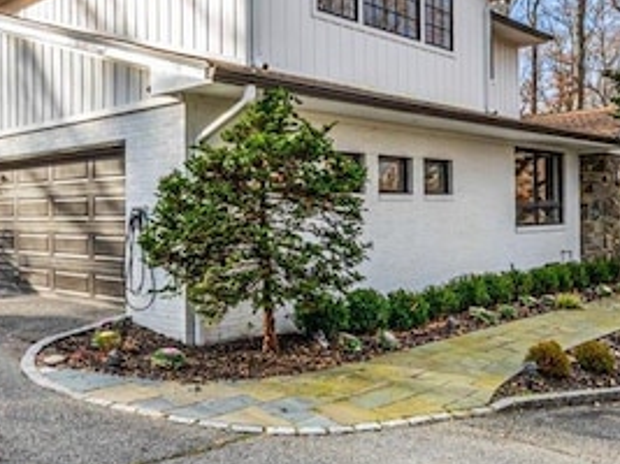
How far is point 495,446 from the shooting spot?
4.64 m

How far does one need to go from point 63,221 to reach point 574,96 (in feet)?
74.0

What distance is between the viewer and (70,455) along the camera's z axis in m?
4.27

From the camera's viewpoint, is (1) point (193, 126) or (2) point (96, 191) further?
(2) point (96, 191)

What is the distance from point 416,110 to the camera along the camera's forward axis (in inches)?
341

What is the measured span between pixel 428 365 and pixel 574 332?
8.28ft

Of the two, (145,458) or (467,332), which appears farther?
(467,332)

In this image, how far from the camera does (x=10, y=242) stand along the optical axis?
37.2ft

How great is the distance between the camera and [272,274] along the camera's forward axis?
6668 mm

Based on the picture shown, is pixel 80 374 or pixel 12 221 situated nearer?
pixel 80 374

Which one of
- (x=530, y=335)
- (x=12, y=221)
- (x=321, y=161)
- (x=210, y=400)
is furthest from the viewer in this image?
(x=12, y=221)

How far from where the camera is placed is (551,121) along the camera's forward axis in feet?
58.6

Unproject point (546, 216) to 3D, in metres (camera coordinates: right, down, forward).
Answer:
(4.53, -0.28, 12.65)

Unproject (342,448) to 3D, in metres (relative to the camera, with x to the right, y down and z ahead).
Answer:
(0.23, 1.47, 4.50)

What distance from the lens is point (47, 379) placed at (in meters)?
6.00

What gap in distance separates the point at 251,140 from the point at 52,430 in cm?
306

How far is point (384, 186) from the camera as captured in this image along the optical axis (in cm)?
941

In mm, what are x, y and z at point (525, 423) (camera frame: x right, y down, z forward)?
(1714, 1517, 5224)

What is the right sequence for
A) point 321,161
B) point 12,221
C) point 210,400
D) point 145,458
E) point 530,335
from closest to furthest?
point 145,458
point 210,400
point 321,161
point 530,335
point 12,221

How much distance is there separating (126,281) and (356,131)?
3.53 metres

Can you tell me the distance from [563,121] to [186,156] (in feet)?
44.6

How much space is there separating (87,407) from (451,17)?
30.9 ft

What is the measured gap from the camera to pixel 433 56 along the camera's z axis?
449 inches
